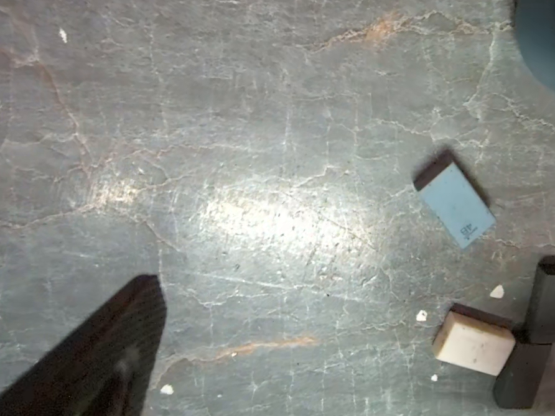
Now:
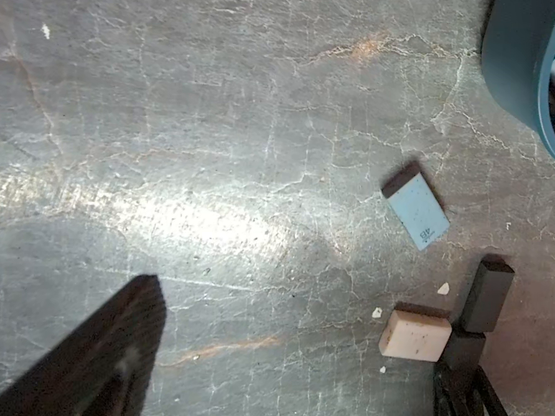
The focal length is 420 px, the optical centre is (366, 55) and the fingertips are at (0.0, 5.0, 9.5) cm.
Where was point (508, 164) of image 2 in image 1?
out of view
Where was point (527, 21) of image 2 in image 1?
out of view
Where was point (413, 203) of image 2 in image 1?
[448, 196]
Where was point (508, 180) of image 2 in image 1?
out of view
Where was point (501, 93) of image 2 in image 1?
[541, 70]
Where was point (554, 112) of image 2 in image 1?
out of view
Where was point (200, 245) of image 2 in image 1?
[226, 240]
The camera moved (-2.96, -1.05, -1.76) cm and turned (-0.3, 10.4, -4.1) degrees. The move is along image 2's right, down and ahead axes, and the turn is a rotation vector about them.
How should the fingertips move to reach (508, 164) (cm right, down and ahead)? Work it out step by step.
In image 1: out of view, so can't triangulate
Estimated depth ≈ 28.0 cm
Right of the camera ≈ 9.4 cm
Down from the camera ≈ 6.8 cm
Offset = (right, down, depth) - fingertips = (9.4, 6.8, 28.0) - (0.0, 5.0, 9.5) = (9.4, 1.8, 18.5) cm
Between the fingers? no
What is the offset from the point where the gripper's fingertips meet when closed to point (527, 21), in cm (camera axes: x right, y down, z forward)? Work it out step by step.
In image 1: out of view, so can't triangulate
Estimated depth ≈ 20.2 cm
Right of the camera = (x - centre x) · depth / focal length = (527 - 366) · 20.2 / 420 = 7.7 cm
Down from the camera = (y - centre y) · depth / focal length = (21 - 55) · 20.2 / 420 = -1.6 cm
Offset = (right, down, depth) - fingertips = (7.7, -1.6, 20.2) - (0.0, 5.0, 9.5) = (7.7, -6.6, 10.7) cm
Between the fingers? no
